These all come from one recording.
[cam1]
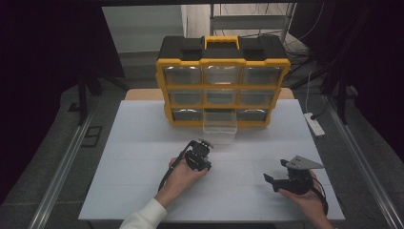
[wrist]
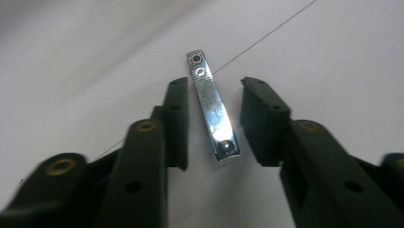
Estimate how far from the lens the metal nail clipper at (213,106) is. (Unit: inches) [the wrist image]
About 4.1 inches.
